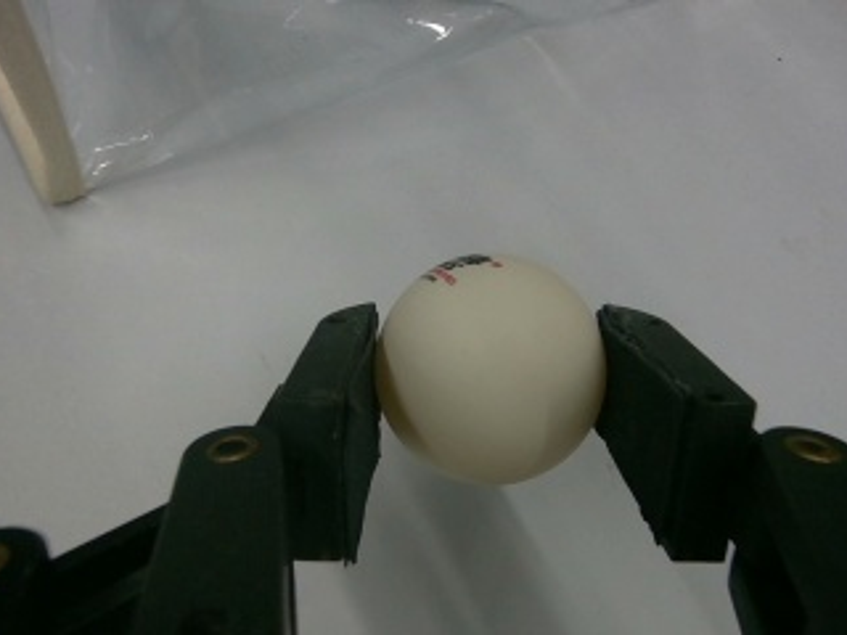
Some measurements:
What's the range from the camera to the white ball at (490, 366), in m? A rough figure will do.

That's 0.07 metres.

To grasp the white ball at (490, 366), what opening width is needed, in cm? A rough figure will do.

Close to 3 centimetres.

